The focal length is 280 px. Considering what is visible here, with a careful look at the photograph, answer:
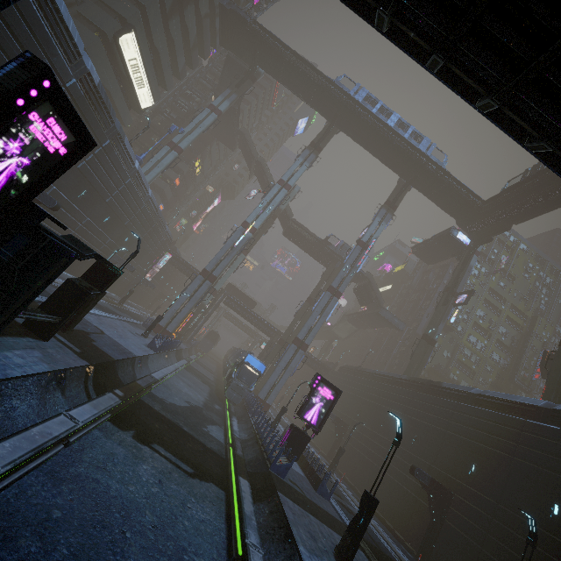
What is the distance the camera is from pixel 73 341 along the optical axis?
12914 mm

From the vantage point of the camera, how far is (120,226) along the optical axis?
34875 millimetres

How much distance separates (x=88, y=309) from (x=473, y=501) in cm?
2742

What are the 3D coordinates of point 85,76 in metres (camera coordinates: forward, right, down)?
(19.88, -13.82, -14.44)

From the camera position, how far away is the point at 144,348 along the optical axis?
2214cm

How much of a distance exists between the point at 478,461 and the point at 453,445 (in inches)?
99.8

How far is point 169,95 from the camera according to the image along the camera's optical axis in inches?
2181

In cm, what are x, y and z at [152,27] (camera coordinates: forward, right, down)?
(3456, -1582, -3116)

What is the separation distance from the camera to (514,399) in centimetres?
2239

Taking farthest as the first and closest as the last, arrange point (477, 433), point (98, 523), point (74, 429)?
1. point (477, 433)
2. point (74, 429)
3. point (98, 523)

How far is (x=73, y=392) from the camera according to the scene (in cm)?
1047

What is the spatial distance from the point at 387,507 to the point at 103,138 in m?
41.0

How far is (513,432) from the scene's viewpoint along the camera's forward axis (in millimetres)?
20250

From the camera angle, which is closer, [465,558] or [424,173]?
[465,558]

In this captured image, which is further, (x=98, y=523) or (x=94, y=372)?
(x=94, y=372)

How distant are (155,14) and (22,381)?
145ft

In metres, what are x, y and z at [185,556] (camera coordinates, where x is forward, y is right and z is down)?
(7.45, -2.53, 7.32)

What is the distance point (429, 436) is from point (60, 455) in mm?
29122

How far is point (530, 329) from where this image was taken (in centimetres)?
5881

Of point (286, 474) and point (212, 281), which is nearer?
point (286, 474)

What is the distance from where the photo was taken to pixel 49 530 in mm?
5691

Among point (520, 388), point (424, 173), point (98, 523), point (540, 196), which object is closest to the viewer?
point (98, 523)

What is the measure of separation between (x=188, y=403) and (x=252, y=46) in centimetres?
4976
